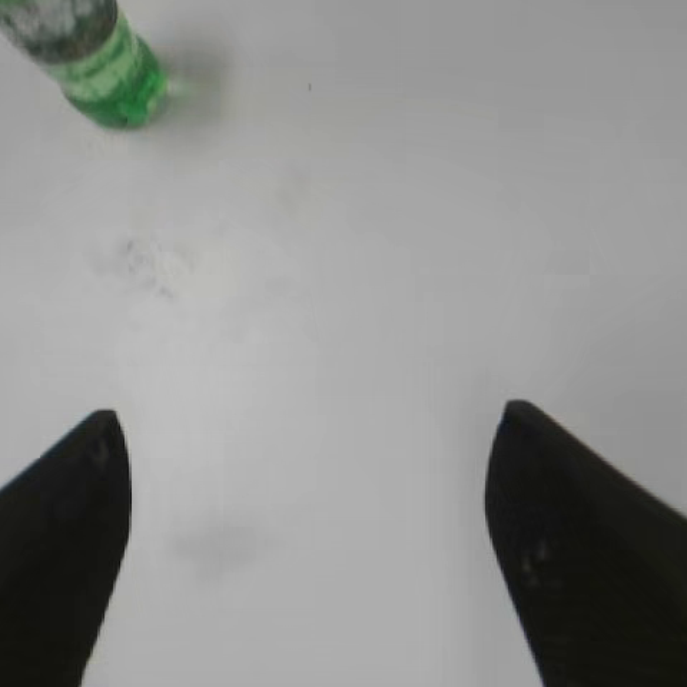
Self-check: in my camera frame, up or down to aim at the bottle at pixel (x=80, y=42)?
Answer:
Up
Say whether the bottle at pixel (x=80, y=42) is left of the gripper. Reply YES or NO.
Answer:
YES
How far into the scene is the bottle at pixel (x=80, y=42), counting from the camera?
Answer:
~35.8 cm
